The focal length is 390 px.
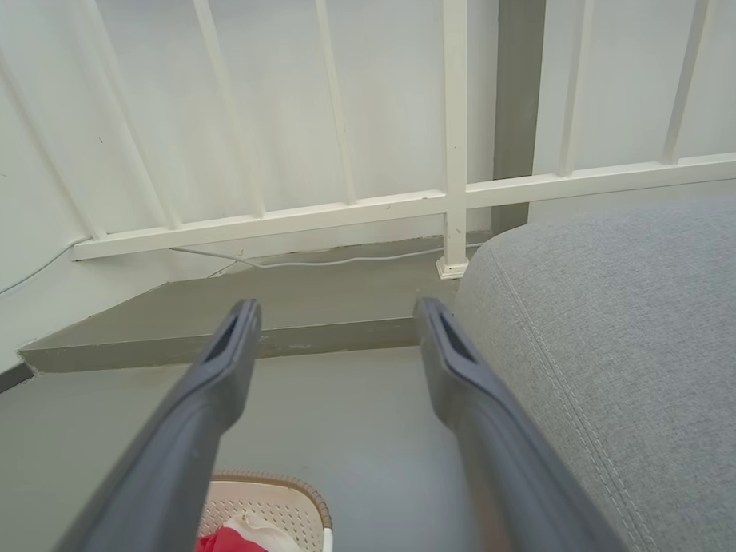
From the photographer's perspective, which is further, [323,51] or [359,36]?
[359,36]

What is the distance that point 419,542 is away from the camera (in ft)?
1.585

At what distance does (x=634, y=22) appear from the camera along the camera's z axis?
0.722 meters

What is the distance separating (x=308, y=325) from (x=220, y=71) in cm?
49.2

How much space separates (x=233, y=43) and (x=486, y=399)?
96.9 cm

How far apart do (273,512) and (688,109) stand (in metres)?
0.935

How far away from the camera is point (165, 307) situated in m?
0.900

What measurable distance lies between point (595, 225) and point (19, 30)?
100.8 cm

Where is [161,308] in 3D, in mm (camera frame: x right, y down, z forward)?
(-498, 79, 896)

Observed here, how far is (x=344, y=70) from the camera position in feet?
2.820

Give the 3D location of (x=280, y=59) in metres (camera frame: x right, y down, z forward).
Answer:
(-0.190, -0.478, 0.843)

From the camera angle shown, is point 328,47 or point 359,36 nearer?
point 328,47

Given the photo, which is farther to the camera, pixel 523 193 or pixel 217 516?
pixel 523 193

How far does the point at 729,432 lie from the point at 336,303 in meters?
0.668

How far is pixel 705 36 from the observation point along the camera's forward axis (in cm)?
66.7

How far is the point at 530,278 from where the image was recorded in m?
0.389

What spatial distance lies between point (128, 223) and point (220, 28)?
1.624ft

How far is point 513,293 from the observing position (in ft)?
1.278

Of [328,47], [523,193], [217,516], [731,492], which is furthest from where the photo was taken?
[523,193]

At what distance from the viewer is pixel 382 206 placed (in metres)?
0.787

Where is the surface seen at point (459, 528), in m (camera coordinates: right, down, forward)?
(0.114, 0.314, 0.493)

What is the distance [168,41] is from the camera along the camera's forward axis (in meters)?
0.812

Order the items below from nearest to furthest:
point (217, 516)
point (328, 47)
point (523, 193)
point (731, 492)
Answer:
1. point (731, 492)
2. point (217, 516)
3. point (328, 47)
4. point (523, 193)
